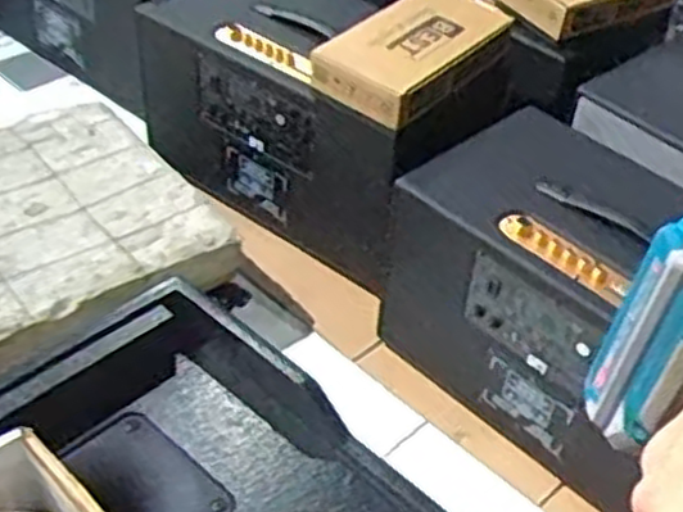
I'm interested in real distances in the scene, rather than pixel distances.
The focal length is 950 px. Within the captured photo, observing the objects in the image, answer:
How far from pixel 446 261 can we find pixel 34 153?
58.7 centimetres

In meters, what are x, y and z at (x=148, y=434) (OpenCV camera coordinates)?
(-0.109, 0.101, 0.543)

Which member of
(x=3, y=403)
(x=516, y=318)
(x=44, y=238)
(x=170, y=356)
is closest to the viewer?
(x=3, y=403)

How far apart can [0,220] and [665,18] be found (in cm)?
103.2

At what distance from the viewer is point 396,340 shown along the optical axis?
1.268 metres

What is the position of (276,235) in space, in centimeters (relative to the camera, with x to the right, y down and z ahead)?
(-9.2, -3.0, 136.7)

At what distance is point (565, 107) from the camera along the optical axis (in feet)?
4.473

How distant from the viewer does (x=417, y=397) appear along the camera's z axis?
1.218m

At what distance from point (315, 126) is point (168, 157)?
23.3cm

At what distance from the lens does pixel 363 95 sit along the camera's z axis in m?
1.155

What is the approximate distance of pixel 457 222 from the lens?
1.050 metres

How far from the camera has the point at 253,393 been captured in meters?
0.571

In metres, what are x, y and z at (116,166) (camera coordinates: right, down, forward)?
(-0.298, -0.119, 1.274)

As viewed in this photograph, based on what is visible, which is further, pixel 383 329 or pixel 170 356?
pixel 383 329

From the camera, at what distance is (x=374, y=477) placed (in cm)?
52.6

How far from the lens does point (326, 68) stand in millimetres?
1167

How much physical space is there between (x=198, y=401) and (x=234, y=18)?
2.827 ft

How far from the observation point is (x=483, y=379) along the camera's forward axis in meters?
1.166

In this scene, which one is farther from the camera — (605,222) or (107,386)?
(605,222)

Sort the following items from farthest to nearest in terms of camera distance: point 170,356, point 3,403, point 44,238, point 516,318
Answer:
point 44,238, point 516,318, point 170,356, point 3,403

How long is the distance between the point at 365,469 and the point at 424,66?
28.72 inches

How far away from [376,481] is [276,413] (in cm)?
7.5

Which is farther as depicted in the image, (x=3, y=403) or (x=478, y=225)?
(x=478, y=225)
